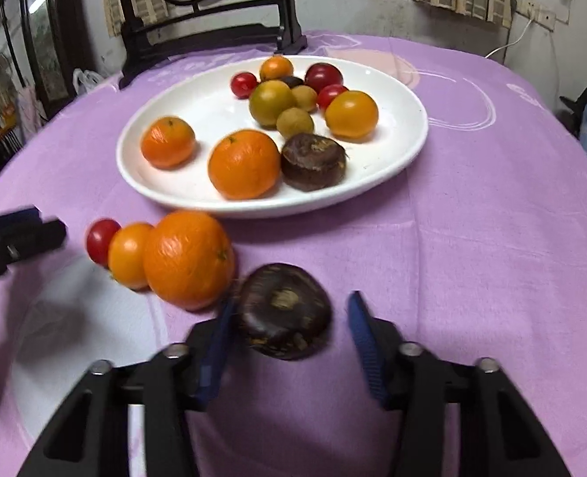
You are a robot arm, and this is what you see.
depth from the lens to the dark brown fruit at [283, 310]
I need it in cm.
10.6 centimetres
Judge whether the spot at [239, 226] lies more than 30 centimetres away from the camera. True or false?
false
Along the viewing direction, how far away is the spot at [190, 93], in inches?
10.0 inches
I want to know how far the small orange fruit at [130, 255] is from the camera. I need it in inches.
4.7 inches
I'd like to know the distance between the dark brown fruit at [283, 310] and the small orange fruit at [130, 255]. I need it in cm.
8.2 centimetres
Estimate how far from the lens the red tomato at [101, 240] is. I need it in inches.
5.4 inches
